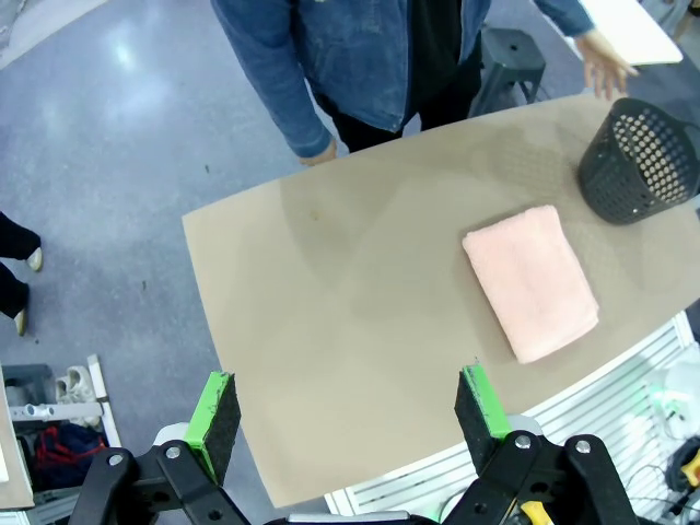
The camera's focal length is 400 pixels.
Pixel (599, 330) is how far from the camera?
Looks like 68.9 centimetres.

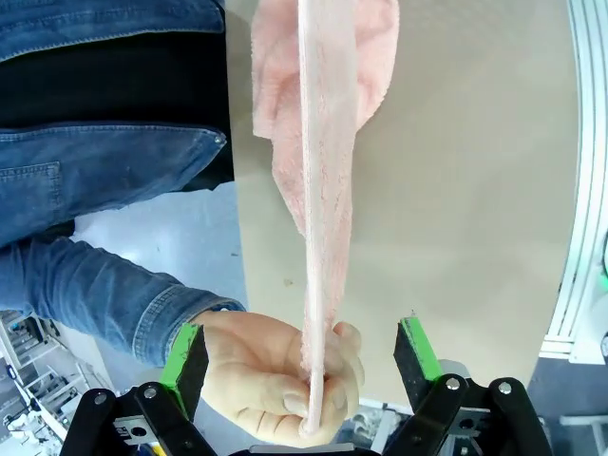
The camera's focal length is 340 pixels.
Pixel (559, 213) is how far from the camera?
Looks like 42.5 centimetres.

